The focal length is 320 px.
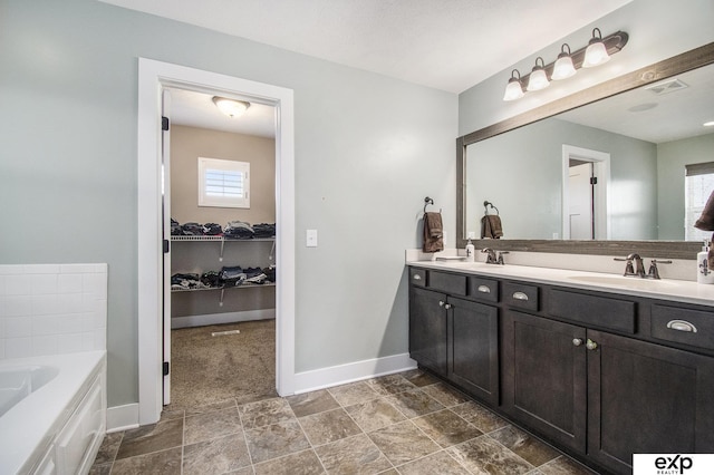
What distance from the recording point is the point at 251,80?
2.20 metres

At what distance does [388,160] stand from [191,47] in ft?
5.13

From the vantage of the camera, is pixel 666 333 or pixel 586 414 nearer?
pixel 666 333

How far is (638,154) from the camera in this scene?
188 centimetres

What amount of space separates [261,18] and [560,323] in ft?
7.92

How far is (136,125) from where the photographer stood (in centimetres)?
190

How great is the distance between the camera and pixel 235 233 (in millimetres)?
3957

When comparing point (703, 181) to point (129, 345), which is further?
point (129, 345)

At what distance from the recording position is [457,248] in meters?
2.98

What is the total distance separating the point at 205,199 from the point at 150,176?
238cm

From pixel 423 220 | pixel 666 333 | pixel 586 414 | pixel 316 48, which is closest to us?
pixel 666 333

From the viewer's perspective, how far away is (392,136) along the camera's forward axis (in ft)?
8.83

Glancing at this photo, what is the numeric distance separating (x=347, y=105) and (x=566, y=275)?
6.28ft

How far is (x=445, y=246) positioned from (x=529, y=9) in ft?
5.85

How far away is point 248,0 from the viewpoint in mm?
1816

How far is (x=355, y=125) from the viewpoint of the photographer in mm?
2543

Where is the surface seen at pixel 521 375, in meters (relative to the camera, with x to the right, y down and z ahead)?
(0.92, 0.77, 1.79)

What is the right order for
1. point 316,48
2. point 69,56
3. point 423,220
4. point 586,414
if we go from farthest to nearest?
point 423,220, point 316,48, point 69,56, point 586,414

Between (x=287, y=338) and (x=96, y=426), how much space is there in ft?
3.53

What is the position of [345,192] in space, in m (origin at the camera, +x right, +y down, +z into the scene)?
(-0.09, -0.35, 2.51)

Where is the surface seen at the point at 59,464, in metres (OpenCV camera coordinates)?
(-1.07, 0.82, 1.16)

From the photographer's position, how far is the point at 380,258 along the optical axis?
265cm

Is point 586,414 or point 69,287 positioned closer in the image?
point 586,414
